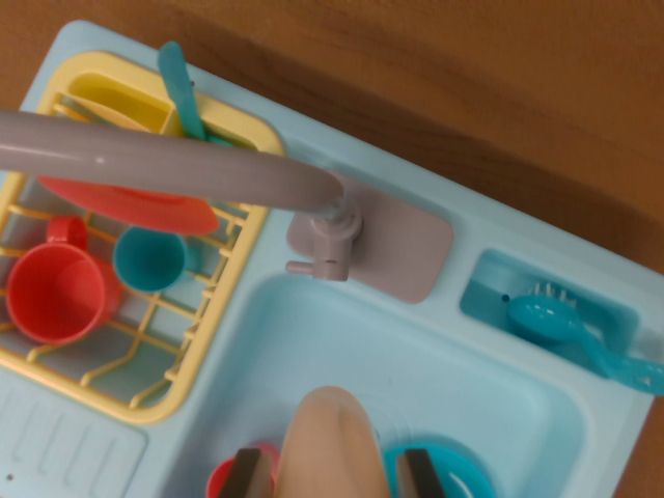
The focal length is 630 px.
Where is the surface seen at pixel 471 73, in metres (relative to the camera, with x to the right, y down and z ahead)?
(0.097, -0.131, 0.455)

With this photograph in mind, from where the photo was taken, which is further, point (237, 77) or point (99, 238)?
point (237, 77)

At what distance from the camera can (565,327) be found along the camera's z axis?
0.36m

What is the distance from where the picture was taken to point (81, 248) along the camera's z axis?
1.308ft

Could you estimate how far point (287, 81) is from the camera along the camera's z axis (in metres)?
0.46

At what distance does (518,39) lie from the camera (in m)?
0.45

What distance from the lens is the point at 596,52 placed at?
0.45 m

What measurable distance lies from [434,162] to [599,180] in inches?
4.56

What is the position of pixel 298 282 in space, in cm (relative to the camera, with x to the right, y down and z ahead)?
(-2.3, 1.6, 39.8)

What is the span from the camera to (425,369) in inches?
16.22

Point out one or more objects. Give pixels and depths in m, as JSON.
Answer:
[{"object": "grey faucet", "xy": [208, 171], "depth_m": 0.190}, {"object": "pale blue toy sink", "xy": [488, 415], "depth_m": 0.407}, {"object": "teal dish", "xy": [457, 472], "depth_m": 0.389}, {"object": "detergent", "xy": [328, 441], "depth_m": 0.148}]

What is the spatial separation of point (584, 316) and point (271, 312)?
19.2 cm

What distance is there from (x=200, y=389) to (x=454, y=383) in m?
0.16

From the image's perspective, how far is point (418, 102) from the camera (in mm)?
458

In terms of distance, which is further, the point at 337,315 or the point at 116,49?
the point at 337,315

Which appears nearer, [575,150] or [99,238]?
[99,238]

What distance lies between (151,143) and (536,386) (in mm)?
287

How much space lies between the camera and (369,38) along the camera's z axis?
0.46m
